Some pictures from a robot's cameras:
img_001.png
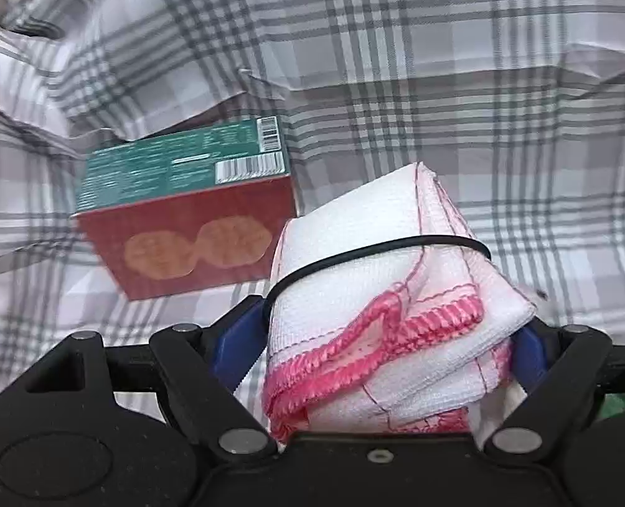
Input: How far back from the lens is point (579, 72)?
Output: 237 mm.
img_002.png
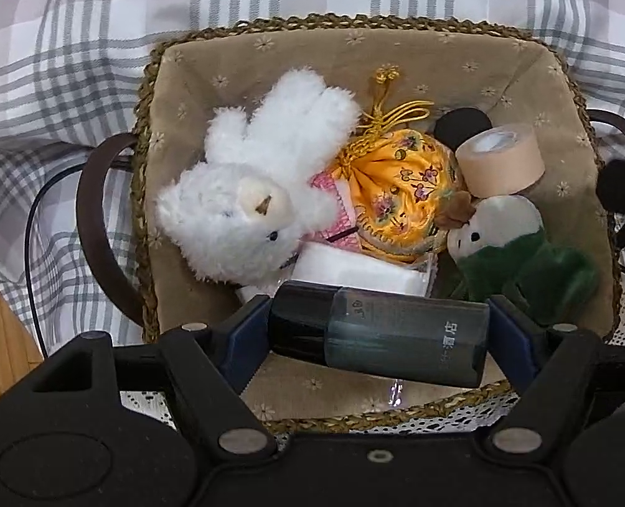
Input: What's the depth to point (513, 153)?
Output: 227 mm.
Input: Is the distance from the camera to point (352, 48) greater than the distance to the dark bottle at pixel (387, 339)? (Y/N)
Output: Y.
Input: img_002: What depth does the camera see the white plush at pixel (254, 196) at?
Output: 184 mm.
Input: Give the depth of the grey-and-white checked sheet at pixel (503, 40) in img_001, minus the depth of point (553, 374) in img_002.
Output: 160 mm.
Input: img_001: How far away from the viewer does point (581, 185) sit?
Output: 297 mm.
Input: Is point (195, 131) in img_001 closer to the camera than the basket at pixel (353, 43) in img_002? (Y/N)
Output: N.
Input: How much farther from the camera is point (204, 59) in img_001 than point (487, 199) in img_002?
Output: 52 mm.
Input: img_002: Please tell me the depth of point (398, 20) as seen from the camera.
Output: 215 mm.
